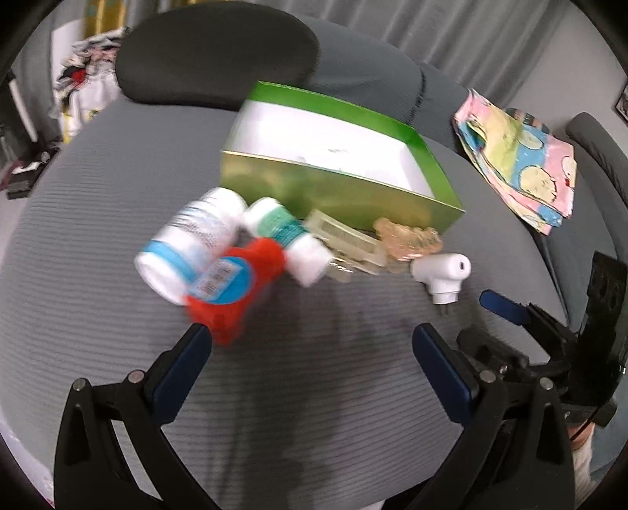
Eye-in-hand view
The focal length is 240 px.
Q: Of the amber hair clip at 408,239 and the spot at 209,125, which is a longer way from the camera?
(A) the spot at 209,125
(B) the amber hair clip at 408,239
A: (A)
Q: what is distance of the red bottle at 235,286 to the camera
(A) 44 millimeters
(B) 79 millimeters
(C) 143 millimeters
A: (C)
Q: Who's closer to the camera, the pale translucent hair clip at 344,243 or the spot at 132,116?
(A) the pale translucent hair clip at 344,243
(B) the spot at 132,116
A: (A)
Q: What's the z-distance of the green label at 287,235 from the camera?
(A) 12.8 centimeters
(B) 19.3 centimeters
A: (B)
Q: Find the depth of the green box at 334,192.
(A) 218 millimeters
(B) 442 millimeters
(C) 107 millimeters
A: (A)
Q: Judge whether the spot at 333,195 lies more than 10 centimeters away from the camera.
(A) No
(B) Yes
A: (B)
